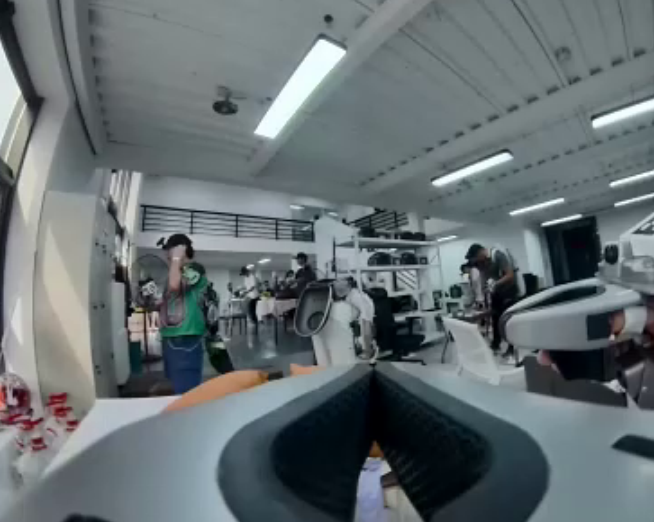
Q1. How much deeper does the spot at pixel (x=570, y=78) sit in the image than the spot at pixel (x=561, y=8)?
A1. 0.55 m

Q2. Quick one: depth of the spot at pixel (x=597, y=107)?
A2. 1.63 m

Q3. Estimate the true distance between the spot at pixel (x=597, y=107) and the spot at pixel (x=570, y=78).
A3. 0.58 m

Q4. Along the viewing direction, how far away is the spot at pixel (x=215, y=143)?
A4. 2.92 m

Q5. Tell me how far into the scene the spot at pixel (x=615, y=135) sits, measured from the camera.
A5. 1.90 m

